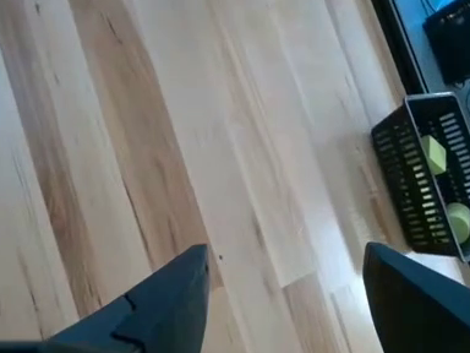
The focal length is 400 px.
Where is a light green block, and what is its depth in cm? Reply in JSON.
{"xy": [440, 152], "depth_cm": 41.5}
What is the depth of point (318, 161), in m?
0.346
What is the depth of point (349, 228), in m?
0.347
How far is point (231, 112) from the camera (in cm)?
30.0
